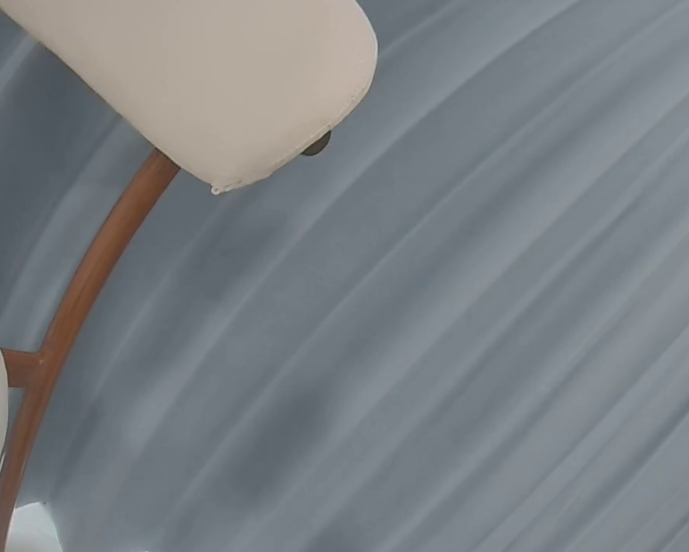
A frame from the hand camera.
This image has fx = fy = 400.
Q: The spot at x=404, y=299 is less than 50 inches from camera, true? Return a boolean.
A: true
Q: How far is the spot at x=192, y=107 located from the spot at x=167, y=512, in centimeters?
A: ~59.6 centimeters
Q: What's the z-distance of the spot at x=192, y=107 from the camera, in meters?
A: ~0.254 meters
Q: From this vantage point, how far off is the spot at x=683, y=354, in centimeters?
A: ~58.9 centimeters
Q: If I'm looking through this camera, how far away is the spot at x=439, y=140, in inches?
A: ~19.8 inches
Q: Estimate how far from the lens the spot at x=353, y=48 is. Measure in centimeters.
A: ~24.4 centimeters
